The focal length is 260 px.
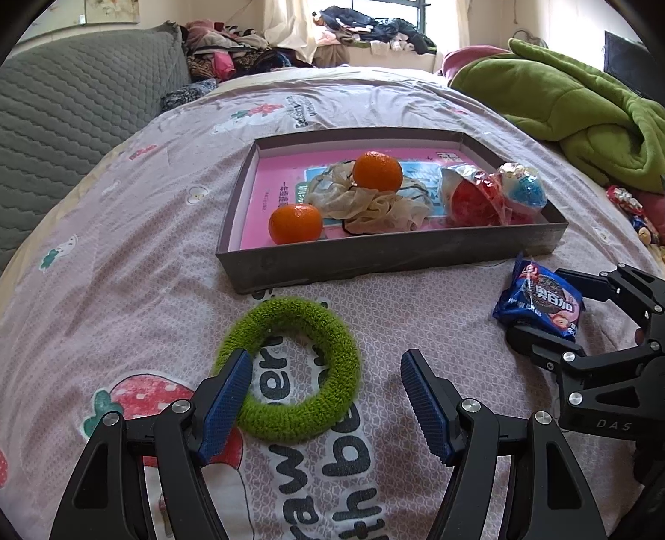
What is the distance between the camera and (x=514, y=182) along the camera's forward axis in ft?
0.63

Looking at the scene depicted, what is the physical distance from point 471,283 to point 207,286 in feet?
0.61

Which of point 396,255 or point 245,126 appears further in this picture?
point 245,126

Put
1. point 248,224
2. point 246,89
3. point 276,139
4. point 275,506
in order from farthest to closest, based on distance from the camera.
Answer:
point 246,89
point 276,139
point 248,224
point 275,506

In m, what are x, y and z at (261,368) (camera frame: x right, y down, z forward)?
(-0.038, 0.053, 0.132)

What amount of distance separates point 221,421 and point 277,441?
39 mm

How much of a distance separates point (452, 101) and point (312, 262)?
2.289ft

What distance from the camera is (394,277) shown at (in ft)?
0.57

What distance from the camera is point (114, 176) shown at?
0.34 m

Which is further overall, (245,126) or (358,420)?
(245,126)

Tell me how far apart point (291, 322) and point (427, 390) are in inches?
3.18

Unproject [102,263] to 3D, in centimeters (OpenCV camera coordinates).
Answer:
(-23.3, -1.0, 19.2)

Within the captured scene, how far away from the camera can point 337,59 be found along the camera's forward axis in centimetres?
196.9

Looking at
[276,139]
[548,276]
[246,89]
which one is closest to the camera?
[548,276]

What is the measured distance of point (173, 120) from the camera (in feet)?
1.77

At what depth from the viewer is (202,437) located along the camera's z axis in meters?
0.06

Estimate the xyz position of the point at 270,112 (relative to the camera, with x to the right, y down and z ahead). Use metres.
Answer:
(-0.125, -0.328, 0.466)

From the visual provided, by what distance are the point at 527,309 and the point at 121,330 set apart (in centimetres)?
27.5

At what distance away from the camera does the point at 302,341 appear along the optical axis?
0.14 meters

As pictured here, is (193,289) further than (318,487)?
Yes

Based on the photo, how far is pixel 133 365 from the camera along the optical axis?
127 millimetres

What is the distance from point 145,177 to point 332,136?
29.0 centimetres

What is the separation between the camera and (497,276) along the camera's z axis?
171 mm
